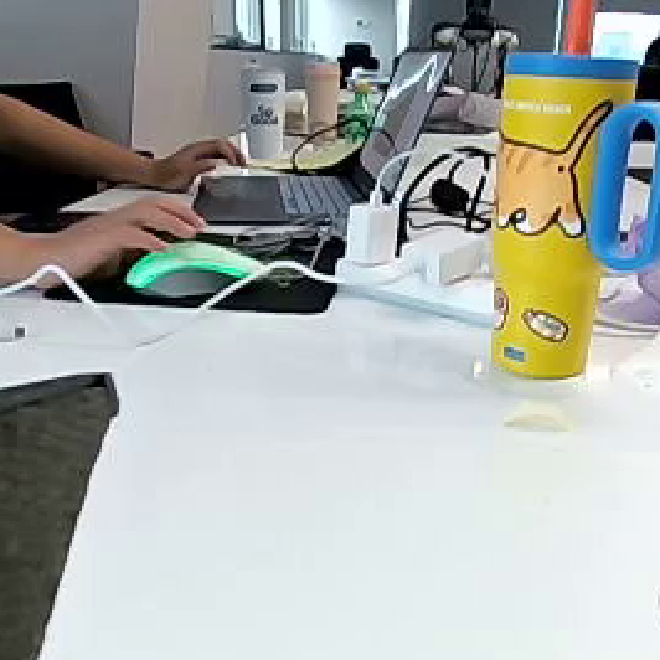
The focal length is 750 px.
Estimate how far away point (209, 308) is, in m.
0.609
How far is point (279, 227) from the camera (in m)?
0.848
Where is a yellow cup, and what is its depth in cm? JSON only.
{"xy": [569, 120], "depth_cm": 44.4}
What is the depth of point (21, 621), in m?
0.073
